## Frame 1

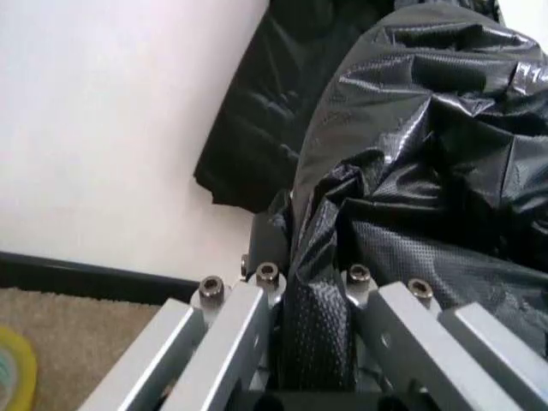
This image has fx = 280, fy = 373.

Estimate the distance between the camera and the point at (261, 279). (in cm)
Close to 9.7cm.
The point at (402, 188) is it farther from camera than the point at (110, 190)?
no
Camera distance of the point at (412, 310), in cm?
That's 7.4cm.
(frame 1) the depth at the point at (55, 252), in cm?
It's roughly 39.4cm from the lens.
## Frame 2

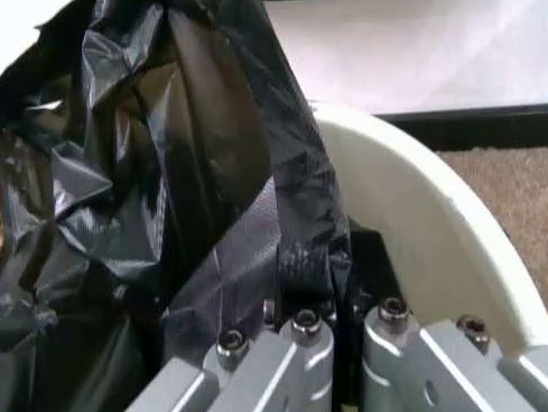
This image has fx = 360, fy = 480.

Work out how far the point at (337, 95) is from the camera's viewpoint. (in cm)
The depth is 46.9cm.
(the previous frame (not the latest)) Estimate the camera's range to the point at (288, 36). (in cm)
The point at (288, 36) sits about 32.1cm away.
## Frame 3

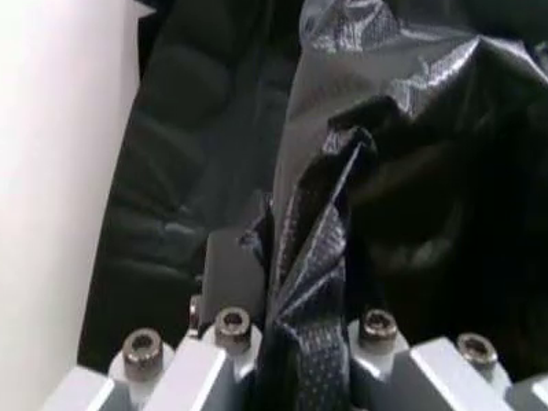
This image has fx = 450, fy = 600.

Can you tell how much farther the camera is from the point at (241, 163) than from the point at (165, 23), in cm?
Roughly 7.7cm farther from the camera.
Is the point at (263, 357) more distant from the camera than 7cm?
yes
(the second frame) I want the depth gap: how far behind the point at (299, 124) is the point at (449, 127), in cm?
Estimated 33.5cm.
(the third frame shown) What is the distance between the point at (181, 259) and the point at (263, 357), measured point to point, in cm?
Close to 30.6cm.
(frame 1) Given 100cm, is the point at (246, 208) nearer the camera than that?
yes
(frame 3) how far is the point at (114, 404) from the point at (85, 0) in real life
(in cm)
About 33.6cm.
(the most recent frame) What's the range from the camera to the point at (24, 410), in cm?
Looks like 39.3cm.
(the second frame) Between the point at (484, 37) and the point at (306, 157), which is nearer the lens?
It looks like the point at (306, 157) is nearer.
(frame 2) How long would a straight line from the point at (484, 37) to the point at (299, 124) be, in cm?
roughly 35.5cm
